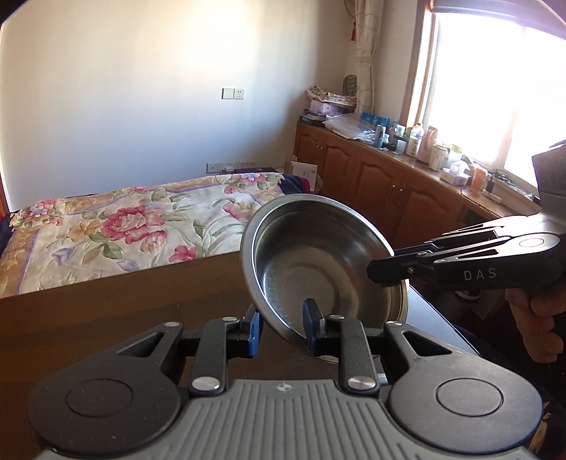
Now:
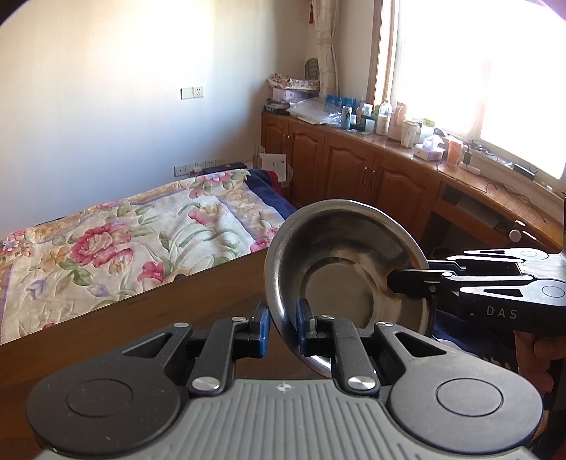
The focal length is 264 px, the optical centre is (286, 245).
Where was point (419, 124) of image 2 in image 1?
[448, 149]
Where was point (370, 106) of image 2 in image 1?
[403, 128]
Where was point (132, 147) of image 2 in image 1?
[169, 138]
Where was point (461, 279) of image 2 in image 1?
moved
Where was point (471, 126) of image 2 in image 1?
[496, 156]
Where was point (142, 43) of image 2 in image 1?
[190, 39]
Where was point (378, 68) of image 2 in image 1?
[414, 91]
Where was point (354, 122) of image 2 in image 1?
[386, 141]
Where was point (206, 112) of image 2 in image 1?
[244, 114]
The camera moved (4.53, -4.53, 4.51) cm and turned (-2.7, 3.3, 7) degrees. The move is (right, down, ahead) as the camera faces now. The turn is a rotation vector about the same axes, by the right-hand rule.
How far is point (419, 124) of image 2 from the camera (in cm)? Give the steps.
Match in image 1: (448, 149)
Lens distortion: too large to triangulate
Depth by eye ~ 121.0 cm
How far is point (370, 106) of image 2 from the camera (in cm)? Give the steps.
Match in image 1: (403, 128)
Lens distortion: too large to triangulate
Depth by eye ~ 148.3 cm
